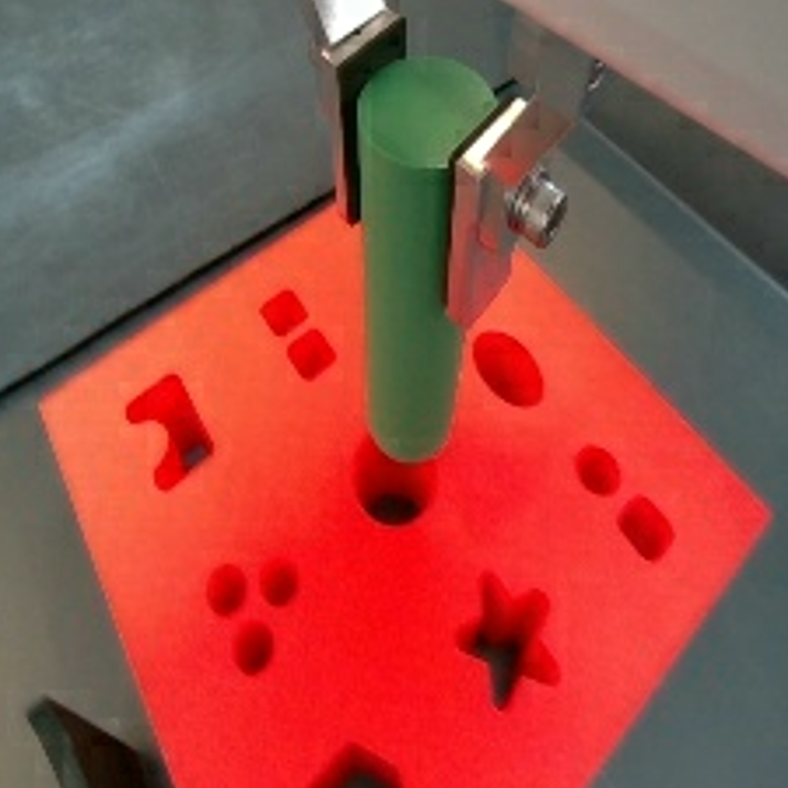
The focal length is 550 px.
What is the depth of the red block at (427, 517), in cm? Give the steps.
True span ≈ 22.4 cm
Opposite edges: (149, 707), (635, 376)
Span in pixels = √((635 − 149)² + (707 − 376)²) = 588 px
Distance from the camera = focal length × true span / span in pixels = 550 × 22.4 / 588 = 21.0 cm
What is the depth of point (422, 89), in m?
0.128
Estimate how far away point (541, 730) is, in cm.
18.5
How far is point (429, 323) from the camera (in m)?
0.147
